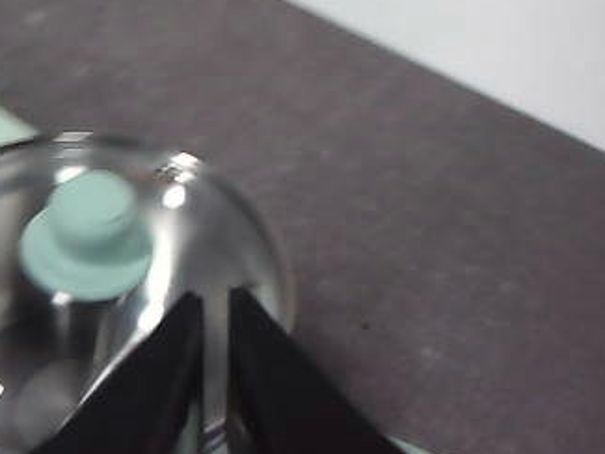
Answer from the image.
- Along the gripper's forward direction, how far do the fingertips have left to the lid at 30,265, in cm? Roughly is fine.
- I'd say 16cm.
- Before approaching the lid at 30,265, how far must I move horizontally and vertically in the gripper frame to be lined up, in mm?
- Move 66mm left and 88mm down.
